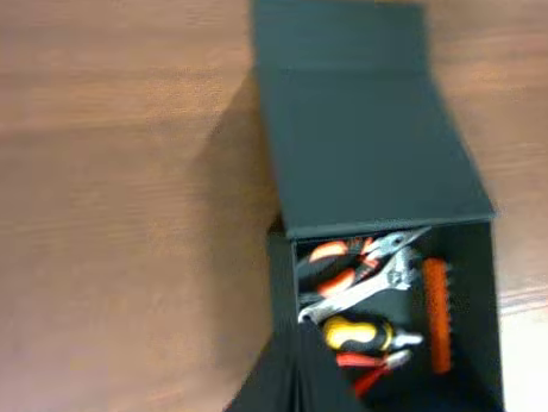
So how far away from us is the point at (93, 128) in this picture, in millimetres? 349 millimetres
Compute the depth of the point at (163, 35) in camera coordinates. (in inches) 14.3 inches
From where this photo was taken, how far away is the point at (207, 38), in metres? 0.373 metres
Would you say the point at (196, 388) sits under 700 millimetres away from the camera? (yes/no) yes
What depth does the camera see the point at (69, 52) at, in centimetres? 34.7 centimetres
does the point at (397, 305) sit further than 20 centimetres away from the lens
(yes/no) yes
